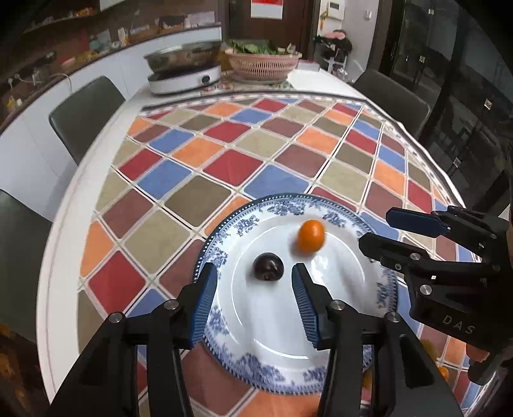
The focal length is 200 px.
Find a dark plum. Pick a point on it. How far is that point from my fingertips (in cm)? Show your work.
Where the fingertips would meet: pixel (254, 269), depth ≈ 13.1 cm
Dark plum: pixel (268, 267), depth ≈ 17.3 cm
Ahead = object depth − fingertip depth = 17.3 − 13.1 = 4.2 cm
Right of the fingertips ≈ 1.3 cm
Down from the fingertips ≈ 0.9 cm
Straight-line distance = √(ahead² + right² + down²) = √(4.2² + 1.3² + 0.9²) = 4.5 cm
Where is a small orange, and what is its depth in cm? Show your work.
Pixel: (310, 236)
Opposite edges: (310, 219), (310, 252)
Span in pixels = 252 − 219 = 33 px
Actual span ≈ 3.3 cm
Depth = focal length × actual span / span in pixels = 200 × 3.3 / 33 = 20.0 cm
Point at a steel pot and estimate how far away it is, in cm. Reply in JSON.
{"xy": [188, 55], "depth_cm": 37.9}
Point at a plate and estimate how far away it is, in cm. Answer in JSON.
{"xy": [253, 330], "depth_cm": 15.8}
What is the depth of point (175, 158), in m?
0.296
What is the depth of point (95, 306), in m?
0.158
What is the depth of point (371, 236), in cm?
12.6
